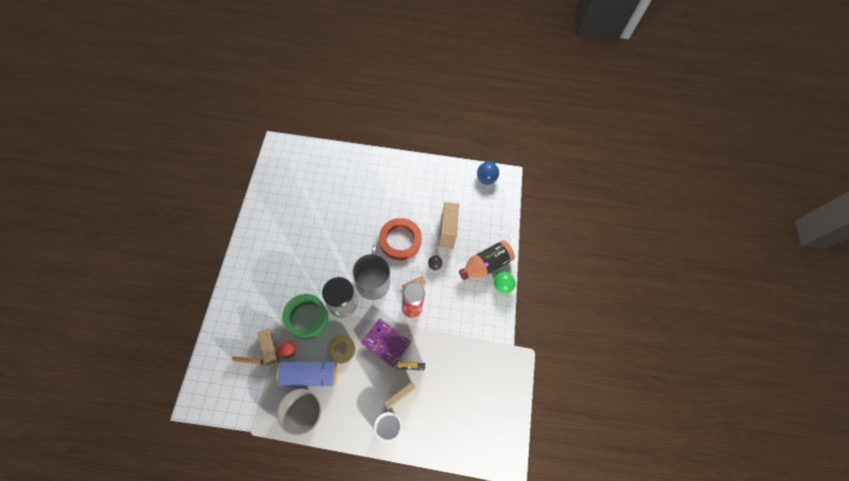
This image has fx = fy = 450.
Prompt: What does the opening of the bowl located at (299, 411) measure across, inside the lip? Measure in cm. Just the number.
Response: 9.0

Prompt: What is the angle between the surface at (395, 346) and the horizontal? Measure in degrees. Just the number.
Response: 0

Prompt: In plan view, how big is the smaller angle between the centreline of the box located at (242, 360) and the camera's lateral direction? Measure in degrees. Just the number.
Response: 6

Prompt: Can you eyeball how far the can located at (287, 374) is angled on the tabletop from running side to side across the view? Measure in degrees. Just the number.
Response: 0

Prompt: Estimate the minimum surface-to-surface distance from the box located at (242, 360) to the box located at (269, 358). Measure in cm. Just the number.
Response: 0.8

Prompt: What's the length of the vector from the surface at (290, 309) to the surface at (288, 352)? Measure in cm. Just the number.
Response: 10.3

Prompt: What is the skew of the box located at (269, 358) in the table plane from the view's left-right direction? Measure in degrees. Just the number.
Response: 69

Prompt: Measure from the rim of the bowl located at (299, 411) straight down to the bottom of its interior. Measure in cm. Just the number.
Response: 3.9

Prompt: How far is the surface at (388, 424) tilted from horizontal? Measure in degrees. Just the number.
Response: 0

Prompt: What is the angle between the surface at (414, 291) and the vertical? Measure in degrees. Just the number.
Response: 89

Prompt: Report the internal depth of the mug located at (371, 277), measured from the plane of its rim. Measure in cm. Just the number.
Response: 9.0

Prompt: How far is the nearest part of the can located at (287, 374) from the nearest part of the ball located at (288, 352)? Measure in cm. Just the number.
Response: 0.8

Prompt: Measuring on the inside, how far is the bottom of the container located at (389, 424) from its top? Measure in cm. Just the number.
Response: 3.4

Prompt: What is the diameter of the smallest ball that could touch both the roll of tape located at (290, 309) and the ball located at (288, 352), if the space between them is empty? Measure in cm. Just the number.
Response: 1.6

